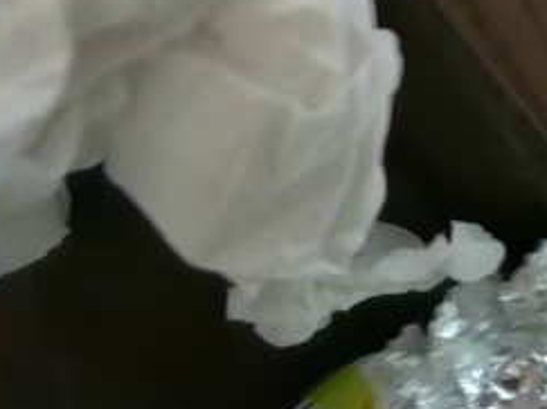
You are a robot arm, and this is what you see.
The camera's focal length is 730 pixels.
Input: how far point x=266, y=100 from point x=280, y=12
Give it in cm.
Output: 0.8 centimeters
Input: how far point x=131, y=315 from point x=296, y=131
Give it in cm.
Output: 4.1 centimeters
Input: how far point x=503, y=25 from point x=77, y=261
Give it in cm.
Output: 7.8 centimeters
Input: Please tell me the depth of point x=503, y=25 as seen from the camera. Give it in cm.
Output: 12.2 centimeters
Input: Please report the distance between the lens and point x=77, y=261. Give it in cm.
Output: 9.5 centimeters
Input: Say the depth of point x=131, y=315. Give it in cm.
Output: 9.8 centimeters
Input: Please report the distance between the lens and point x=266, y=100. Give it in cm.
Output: 6.9 centimeters
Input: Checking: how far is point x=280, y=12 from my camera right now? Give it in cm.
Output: 6.8 centimeters
